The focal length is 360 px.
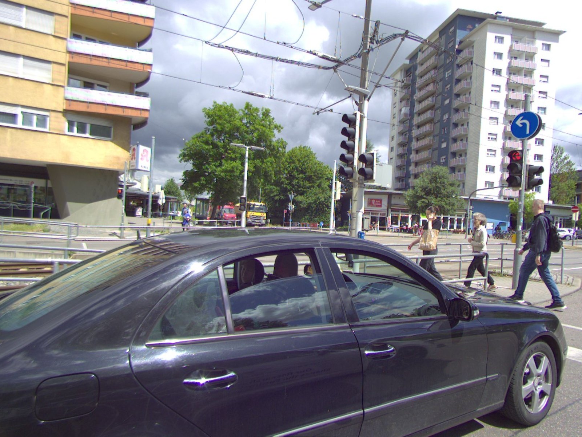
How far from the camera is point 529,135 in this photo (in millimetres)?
8022

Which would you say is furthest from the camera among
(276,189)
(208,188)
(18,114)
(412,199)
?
(276,189)

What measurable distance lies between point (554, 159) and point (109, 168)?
89.9 metres

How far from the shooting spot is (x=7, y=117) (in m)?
21.2

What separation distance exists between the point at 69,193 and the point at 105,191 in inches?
80.8

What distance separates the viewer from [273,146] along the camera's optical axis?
31612 mm

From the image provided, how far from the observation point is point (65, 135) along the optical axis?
22.0 metres

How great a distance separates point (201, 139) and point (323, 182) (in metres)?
33.2

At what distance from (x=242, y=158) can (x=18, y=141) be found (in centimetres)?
1461

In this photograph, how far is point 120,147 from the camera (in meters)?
23.4

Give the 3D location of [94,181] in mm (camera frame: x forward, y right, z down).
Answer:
(23892, -12992, -2343)

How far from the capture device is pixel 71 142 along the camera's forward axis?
874 inches

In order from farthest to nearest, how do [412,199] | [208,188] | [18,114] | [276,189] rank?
[276,189], [412,199], [208,188], [18,114]

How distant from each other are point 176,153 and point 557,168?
275 feet

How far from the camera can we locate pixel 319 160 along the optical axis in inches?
2617

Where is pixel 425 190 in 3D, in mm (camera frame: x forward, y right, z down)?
(49484, 18638, -3728)

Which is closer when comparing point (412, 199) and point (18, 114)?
point (18, 114)

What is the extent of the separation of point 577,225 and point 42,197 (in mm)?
71471

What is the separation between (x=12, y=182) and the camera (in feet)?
81.2

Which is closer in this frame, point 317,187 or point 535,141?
point 317,187

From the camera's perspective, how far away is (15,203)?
2423 centimetres

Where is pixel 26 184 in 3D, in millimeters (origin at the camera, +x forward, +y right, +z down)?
(24874, -18122, -2267)
